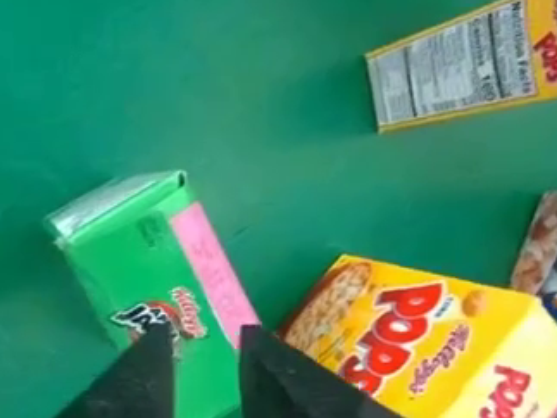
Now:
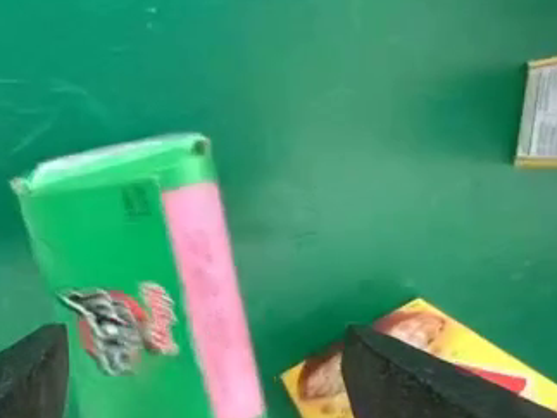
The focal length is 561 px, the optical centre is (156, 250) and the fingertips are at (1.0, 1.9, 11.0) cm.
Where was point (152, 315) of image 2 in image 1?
[182, 310]
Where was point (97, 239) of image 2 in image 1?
[130, 266]
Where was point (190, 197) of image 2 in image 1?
[187, 217]
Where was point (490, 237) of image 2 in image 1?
[380, 190]
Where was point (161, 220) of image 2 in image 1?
[173, 239]
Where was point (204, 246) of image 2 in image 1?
[204, 249]
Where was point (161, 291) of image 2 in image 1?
[184, 291]
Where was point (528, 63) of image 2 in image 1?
[364, 55]
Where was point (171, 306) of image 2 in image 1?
[193, 299]
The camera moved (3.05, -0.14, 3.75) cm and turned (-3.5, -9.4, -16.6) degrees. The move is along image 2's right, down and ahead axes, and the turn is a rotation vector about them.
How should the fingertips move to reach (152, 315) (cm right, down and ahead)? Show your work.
Match in image 1: (182, 310)
Lens distortion: small
Without the rotation = (182, 310) rotated by (3.5, 9.4, 16.6) degrees = (260, 295)
Shift in x = 260 − 152 = 108 px
Pixels from centre = 260 − 156 = 104 px
Depth = (focal length × move right − pixels from centre × move ahead) ÷ shift = (561 × 3.05 − 104 × 3.75) ÷ 108 = (1711.05 − 390) ÷ 108 = 1321.05 ÷ 108 = 12.2 cm
Right of the camera = (x − centre x) × depth ÷ focal length = (152 − 156) × 12.2 ÷ 561 = -0.1 cm
Down from the camera = (y − centre y) × depth ÷ focal length = (315 − 250) × 12.2 ÷ 561 = 1.4 cm
Offset = (right, down, depth) − fingertips = (-0.1, 1.4, 12.2) − (1.0, 1.9, 11.0) = (-1.1, -0.5, 1.2) cm
Between the fingers? maybe
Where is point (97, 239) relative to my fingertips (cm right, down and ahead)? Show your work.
Match in image 1: (130, 266)
Lens distortion: small
Without the rotation = (130, 266) rotated by (3.5, 9.4, 16.6) degrees = (223, 237)
Shift in x = 223 − 97 = 126 px
Pixels from centre = 223 − 156 = 67 px
Depth = (focal length × move right − pixels from centre × move ahead) ÷ shift = (561 × 3.05 − 67 × 3.75) ÷ 126 = (1711.05 − 251.25) ÷ 126 = 1459.8 ÷ 126 = 11.6 cm
Right of the camera = (x − centre x) × depth ÷ focal length = (97 − 156) × 11.6 ÷ 561 = -1.2 cm
Down from the camera = (y − centre y) × depth ÷ focal length = (239 − 250) × 11.6 ÷ 561 = -0.2 cm
Offset = (right, down, depth) − fingertips = (-1.2, -0.2, 11.6) − (1.0, 1.9, 11.0) = (-2.2, -2.1, 0.6) cm
Between the fingers? no
